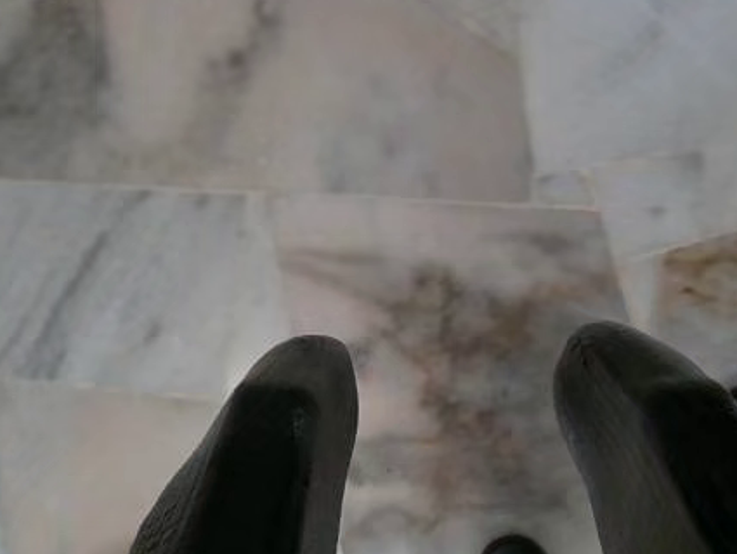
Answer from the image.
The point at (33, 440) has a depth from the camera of 29in.
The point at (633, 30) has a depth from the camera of 28in.
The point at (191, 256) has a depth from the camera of 28in.
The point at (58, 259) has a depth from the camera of 29in.
